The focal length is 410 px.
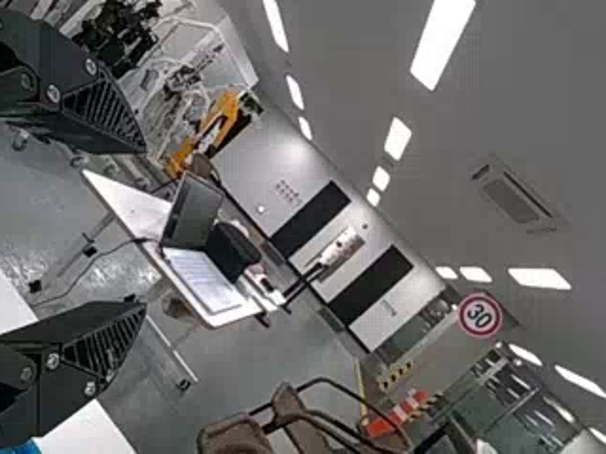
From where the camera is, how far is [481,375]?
9.47 meters

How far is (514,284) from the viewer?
19.718 ft

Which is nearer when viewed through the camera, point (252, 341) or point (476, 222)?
point (252, 341)

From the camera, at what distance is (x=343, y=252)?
9.37 metres

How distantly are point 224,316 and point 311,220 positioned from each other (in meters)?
8.04

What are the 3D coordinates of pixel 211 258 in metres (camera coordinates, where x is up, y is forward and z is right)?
(-0.113, 1.477, -0.334)

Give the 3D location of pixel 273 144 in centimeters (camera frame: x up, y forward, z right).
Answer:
(178.5, 888.4, -65.0)

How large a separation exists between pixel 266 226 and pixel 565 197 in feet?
20.84

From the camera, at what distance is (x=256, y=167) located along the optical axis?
888.7cm

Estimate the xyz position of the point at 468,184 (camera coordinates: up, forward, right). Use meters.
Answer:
(0.482, 4.726, 1.862)

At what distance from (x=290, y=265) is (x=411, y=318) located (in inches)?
121.71

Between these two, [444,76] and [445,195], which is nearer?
[444,76]

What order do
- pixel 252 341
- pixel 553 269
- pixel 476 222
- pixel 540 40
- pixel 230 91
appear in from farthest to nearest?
1. pixel 230 91
2. pixel 476 222
3. pixel 553 269
4. pixel 252 341
5. pixel 540 40

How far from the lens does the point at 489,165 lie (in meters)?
3.96

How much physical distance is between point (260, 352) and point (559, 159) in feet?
9.54

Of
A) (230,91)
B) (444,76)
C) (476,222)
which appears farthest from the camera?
(230,91)

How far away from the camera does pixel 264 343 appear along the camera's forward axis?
13.556 ft

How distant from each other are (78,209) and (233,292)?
191.7 cm

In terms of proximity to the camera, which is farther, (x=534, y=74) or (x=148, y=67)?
(x=148, y=67)

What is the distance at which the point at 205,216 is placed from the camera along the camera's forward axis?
139.5cm

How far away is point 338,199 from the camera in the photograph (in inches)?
362.65

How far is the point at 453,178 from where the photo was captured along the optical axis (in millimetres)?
4928

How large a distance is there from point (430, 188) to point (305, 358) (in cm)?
285.6
